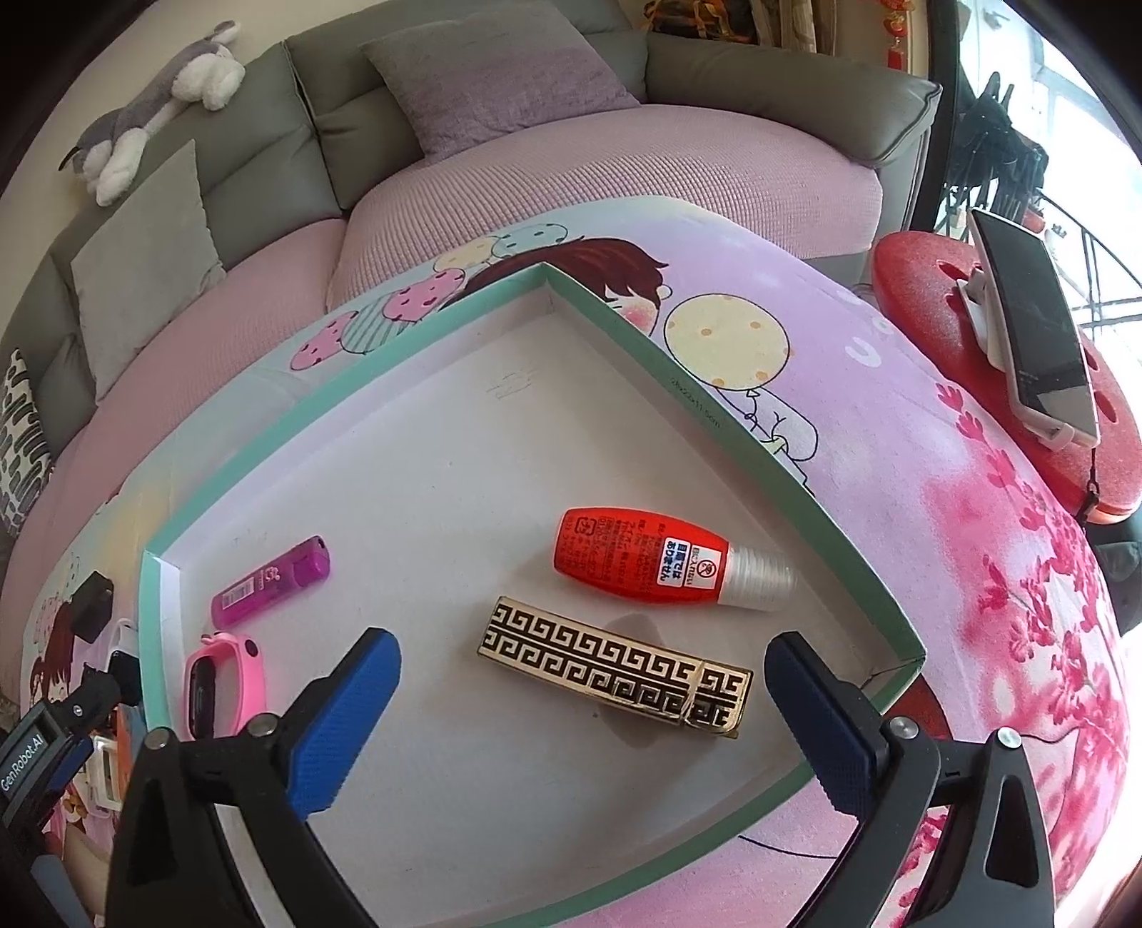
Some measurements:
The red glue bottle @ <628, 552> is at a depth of 0.129 m.
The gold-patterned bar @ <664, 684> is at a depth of 0.114 m.
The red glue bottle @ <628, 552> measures 0.025 m across.
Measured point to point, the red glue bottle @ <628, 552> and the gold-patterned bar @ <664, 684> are 0.040 m apart.
